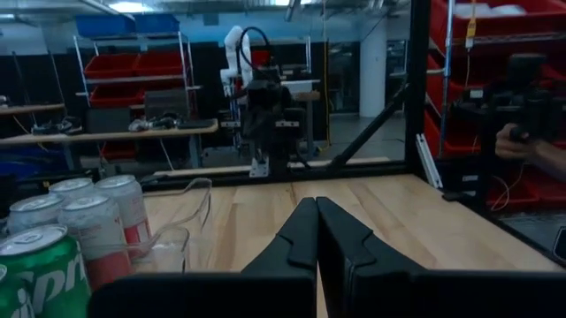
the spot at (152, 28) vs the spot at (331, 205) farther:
the spot at (152, 28)
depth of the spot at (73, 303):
27.8 centimeters
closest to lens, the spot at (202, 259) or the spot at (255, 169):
the spot at (202, 259)
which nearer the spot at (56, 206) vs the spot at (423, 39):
the spot at (56, 206)
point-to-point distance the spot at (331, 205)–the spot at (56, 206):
40.7 centimeters
